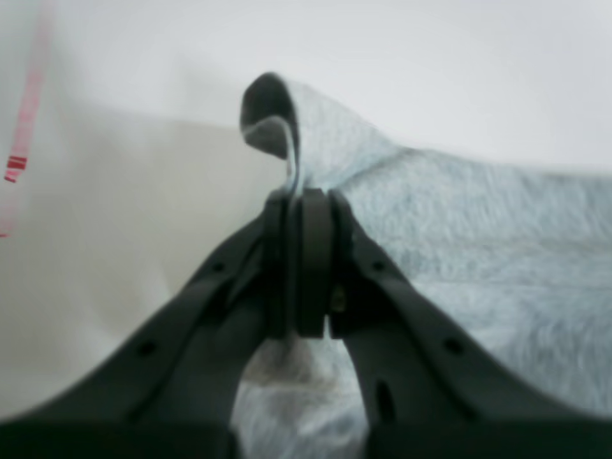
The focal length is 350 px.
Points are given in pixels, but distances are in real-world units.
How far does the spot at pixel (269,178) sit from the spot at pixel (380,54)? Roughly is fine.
About 107mm apart.
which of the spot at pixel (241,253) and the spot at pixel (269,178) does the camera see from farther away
The more distant is the spot at pixel (269,178).
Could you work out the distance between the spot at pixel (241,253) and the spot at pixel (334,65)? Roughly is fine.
Approximately 174mm.
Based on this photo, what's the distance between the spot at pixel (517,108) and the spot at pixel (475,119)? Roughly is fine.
approx 27mm
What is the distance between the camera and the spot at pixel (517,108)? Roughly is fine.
The spot at pixel (517,108) sits about 208mm away.
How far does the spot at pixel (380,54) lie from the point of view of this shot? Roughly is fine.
It's 221mm away.
